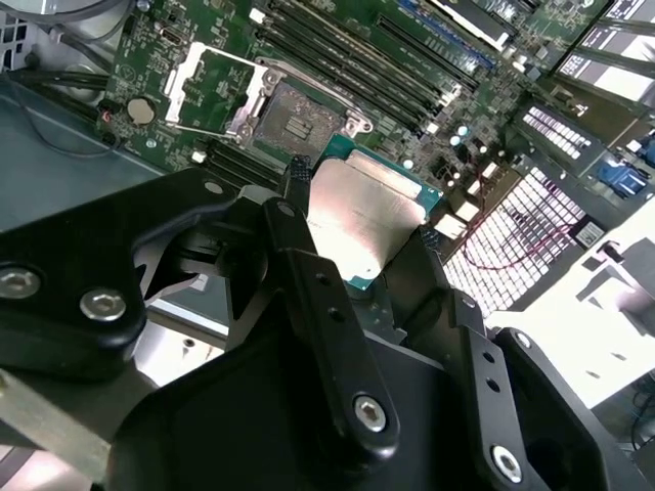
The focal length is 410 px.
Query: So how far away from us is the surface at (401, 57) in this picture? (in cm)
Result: Roughly 29.5 centimeters.
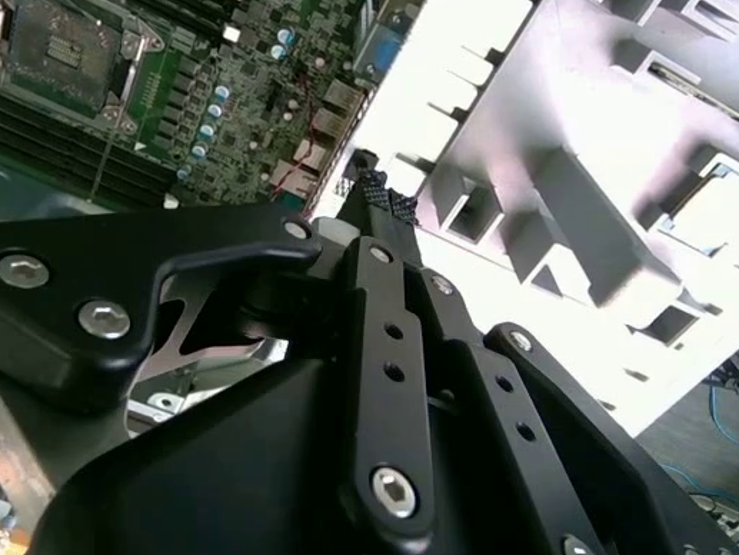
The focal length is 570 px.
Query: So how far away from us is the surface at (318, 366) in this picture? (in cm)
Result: Roughly 8.8 centimeters.
